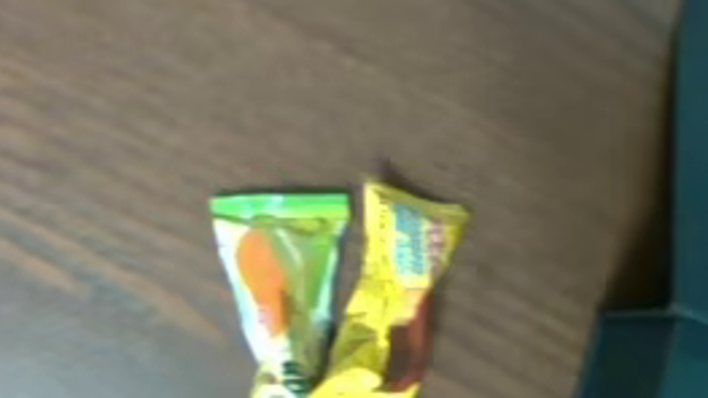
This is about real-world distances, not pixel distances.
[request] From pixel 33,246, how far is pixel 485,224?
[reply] 192 mm
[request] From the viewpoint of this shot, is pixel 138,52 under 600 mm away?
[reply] yep
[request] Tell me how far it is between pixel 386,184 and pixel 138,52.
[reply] 122 mm
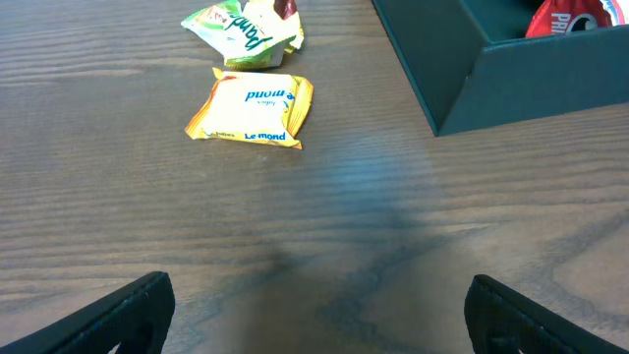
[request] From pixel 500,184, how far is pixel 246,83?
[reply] 186 mm
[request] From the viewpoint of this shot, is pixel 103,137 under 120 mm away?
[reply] nope
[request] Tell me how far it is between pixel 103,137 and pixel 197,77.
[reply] 86 mm
